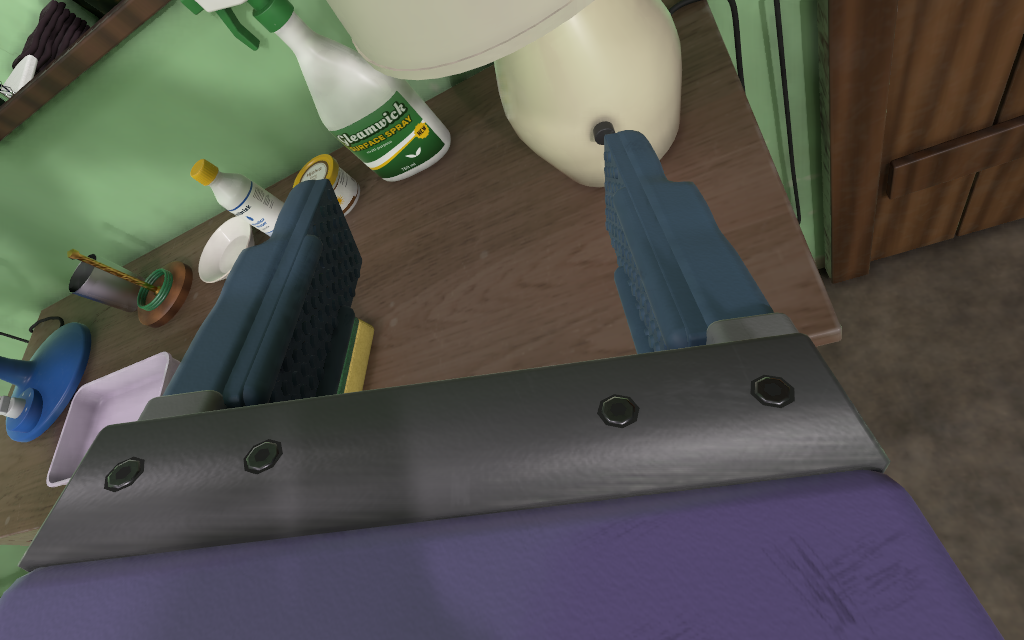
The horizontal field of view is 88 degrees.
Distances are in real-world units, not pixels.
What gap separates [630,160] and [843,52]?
27.25 inches

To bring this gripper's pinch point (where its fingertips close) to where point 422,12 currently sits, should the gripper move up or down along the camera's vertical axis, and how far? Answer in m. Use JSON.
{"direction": "up", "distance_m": 0.127}

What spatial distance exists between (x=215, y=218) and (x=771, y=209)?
820 millimetres

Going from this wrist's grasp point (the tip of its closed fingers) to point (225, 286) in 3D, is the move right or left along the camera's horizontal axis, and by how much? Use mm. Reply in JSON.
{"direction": "left", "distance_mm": 49}

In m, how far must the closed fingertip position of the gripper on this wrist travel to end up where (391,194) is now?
0.544

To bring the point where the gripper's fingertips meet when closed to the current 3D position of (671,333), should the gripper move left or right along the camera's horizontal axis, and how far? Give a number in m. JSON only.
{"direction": "right", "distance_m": 0.036}

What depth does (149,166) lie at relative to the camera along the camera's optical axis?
0.775m

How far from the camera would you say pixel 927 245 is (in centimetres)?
107.7

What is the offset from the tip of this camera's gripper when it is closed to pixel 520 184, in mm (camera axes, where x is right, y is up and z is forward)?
(19, 109, 410)

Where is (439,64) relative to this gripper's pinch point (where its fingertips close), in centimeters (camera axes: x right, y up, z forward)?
(-3.1, 11.2, 15.5)

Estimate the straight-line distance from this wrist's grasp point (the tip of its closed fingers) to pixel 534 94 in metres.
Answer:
0.289

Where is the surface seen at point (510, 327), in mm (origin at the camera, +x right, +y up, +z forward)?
(-1, -7, 493)

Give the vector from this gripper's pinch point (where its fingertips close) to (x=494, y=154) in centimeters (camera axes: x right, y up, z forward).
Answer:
(-0.9, 15.2, 44.8)

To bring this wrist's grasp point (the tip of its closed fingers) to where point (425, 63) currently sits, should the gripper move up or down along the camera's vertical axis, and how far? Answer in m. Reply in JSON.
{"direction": "up", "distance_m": 0.115}

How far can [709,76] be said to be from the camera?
495 millimetres

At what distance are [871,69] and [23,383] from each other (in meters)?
1.325

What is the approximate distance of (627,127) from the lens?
0.413m

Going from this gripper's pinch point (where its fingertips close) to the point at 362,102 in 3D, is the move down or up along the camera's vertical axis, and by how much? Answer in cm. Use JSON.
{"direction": "up", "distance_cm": 19.3}

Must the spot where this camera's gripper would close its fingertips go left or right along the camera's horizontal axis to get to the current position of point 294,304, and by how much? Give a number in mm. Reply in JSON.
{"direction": "left", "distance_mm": 33}

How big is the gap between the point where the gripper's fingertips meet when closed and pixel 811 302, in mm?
315
